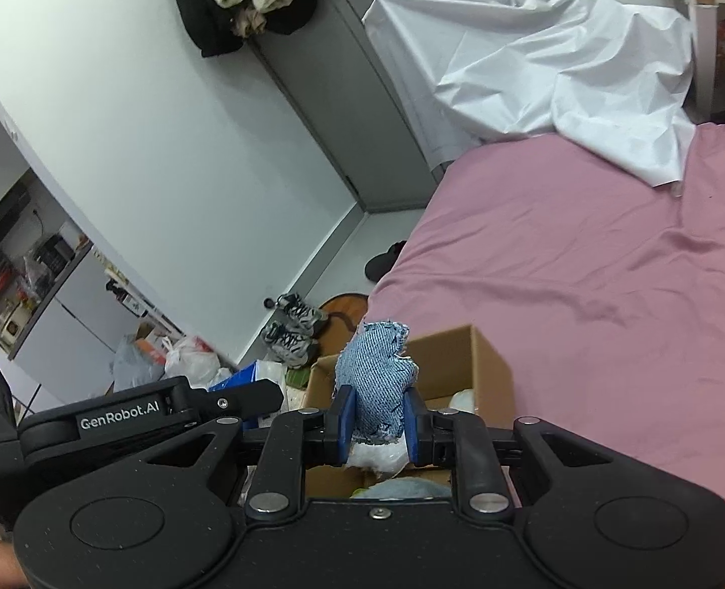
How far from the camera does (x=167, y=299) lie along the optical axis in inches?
45.32

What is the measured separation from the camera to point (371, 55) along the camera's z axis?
42.20 inches

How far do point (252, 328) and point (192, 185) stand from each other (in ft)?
1.887

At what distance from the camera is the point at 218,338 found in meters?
1.295

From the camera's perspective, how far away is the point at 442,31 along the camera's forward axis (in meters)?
0.599

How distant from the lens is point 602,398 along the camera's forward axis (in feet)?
0.800

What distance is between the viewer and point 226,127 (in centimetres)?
123.1

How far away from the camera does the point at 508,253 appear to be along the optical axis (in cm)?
41.1

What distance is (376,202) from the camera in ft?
5.457

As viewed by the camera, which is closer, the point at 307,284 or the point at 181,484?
the point at 181,484

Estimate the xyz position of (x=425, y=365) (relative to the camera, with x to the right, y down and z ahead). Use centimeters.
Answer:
(5.1, 5.7, 29.8)

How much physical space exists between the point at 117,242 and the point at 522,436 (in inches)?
49.44

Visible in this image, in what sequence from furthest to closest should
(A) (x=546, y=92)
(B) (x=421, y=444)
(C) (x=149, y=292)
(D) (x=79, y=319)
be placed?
(D) (x=79, y=319) > (C) (x=149, y=292) > (A) (x=546, y=92) > (B) (x=421, y=444)

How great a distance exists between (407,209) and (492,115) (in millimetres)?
1004

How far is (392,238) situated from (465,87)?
909 millimetres

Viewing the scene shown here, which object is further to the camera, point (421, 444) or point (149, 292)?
point (149, 292)

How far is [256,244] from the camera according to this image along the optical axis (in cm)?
137.2

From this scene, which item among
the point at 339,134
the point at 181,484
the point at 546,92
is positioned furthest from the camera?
the point at 339,134

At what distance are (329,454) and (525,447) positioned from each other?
5.0 centimetres

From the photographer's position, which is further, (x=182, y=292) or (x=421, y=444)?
(x=182, y=292)

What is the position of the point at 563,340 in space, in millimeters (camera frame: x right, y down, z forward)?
(178, 41, 298)

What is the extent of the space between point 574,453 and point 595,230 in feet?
1.219

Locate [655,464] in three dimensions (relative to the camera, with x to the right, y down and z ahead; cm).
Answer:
(20.5, 11.9, 18.3)
